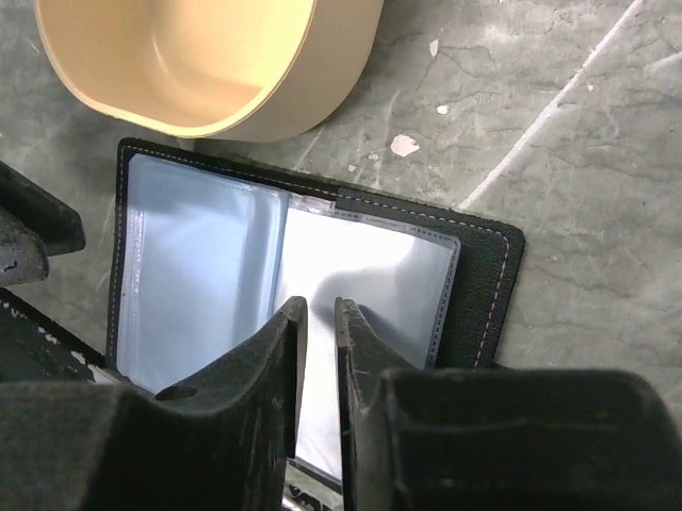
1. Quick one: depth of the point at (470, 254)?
about 13.3 centimetres
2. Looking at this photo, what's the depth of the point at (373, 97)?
about 14.3 centimetres
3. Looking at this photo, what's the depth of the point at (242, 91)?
about 16.3 centimetres
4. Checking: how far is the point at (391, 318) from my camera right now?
about 14.4 centimetres
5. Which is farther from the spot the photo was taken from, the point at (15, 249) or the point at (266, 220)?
the point at (266, 220)
